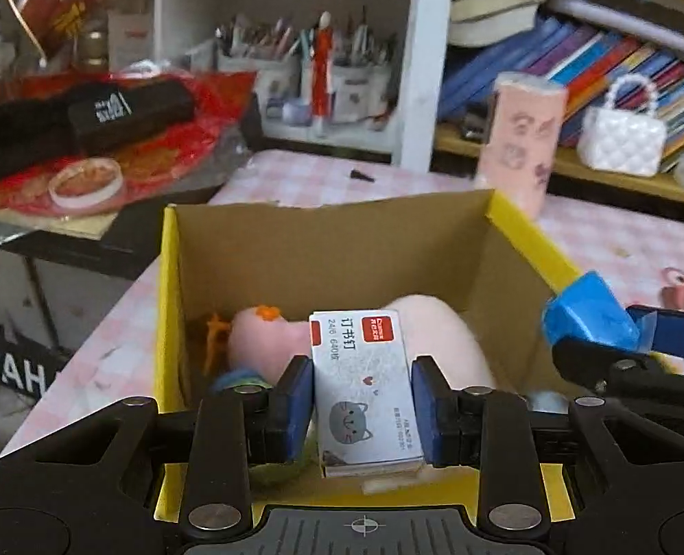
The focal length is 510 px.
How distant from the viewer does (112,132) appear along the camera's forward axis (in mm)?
539

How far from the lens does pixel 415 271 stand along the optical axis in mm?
386

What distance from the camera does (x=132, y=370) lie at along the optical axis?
1.136 feet

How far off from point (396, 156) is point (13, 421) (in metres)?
0.955

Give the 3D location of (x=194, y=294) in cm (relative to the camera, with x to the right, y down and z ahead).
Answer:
(-10.3, 1.3, 34.7)

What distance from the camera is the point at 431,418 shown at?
108 mm

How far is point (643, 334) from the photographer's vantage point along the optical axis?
0.174 m

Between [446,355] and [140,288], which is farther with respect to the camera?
[140,288]

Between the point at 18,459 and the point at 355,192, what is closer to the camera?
the point at 18,459

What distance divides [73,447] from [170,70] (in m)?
0.698

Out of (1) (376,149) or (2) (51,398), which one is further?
(1) (376,149)

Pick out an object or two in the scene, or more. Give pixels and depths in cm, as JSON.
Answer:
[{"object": "blue bag", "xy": [591, 316], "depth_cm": 18.1}]

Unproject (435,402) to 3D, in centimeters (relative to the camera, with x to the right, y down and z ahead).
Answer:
(2.0, 2.8, 10.9)

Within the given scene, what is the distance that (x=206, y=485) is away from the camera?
0.070m

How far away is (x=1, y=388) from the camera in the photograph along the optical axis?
0.900 metres

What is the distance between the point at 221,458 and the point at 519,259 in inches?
11.80

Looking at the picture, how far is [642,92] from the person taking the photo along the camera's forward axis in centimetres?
59.6

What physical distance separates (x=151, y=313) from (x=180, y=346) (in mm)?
156
